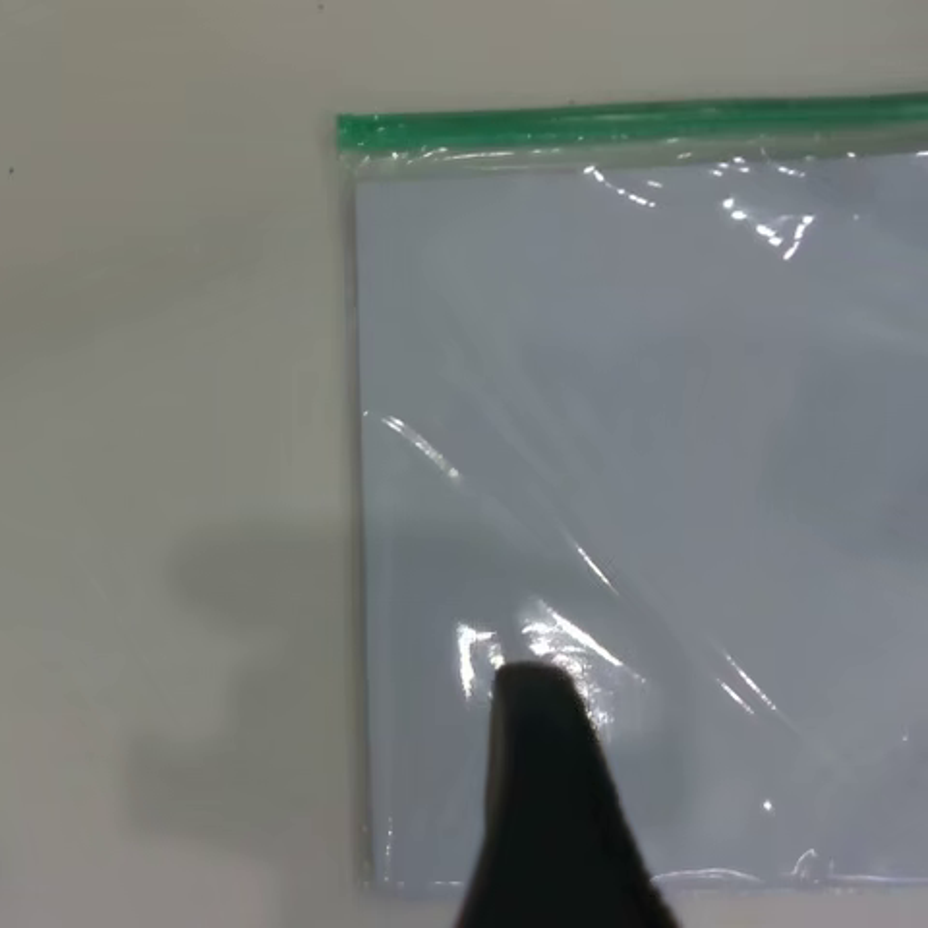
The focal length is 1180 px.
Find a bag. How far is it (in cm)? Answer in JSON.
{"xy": [658, 486], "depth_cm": 36.2}
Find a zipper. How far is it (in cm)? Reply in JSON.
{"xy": [619, 130], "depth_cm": 37.6}
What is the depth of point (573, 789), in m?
0.099
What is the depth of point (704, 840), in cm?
34.8
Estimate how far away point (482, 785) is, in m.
0.353
